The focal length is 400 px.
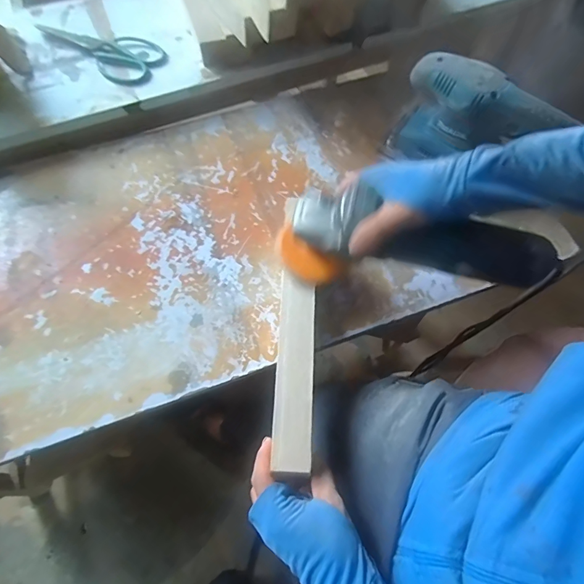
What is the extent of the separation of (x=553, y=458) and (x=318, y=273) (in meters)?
0.291

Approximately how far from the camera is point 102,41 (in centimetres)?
67.8

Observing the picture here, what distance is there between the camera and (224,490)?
1.116 m

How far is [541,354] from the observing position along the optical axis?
57.1 cm

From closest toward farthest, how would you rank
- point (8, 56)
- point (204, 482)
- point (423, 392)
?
point (423, 392) < point (8, 56) < point (204, 482)

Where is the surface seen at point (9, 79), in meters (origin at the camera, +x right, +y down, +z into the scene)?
(-0.453, -0.340, 0.642)

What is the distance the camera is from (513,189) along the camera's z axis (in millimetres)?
356

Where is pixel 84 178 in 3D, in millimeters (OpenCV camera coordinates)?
(-317, -173, 612)

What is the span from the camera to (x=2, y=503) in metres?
1.096

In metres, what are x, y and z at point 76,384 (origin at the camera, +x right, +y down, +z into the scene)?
(-0.261, 0.112, 0.485)

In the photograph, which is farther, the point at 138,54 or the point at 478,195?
the point at 138,54

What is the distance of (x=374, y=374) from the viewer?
1257 millimetres

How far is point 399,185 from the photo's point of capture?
1.312ft

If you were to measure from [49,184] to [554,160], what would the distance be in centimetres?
65.2

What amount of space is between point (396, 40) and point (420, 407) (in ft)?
2.112

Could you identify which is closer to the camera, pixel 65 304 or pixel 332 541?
pixel 332 541

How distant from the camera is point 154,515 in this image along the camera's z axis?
1.086 meters

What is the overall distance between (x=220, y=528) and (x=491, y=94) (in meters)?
1.144

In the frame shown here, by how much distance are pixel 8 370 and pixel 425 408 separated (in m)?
0.499

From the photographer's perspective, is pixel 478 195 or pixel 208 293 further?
pixel 208 293

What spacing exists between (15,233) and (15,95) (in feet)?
0.786

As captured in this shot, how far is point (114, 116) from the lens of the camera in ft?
2.072

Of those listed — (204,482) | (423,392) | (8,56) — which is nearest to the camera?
(423,392)
